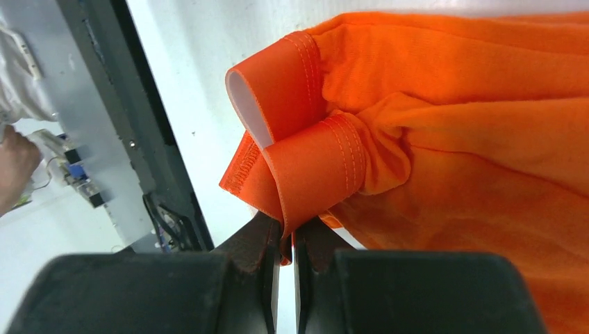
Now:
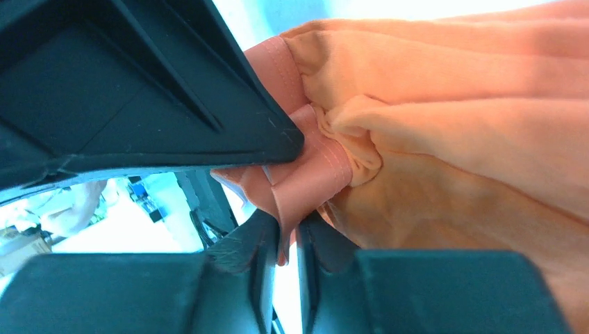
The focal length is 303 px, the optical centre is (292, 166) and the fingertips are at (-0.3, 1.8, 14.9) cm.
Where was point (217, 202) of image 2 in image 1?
[178, 186]
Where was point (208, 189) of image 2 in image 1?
[168, 171]
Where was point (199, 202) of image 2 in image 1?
[156, 185]
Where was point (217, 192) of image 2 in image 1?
[179, 175]
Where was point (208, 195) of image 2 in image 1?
[167, 177]
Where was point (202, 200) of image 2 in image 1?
[159, 182]
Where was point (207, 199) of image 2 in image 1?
[165, 182]
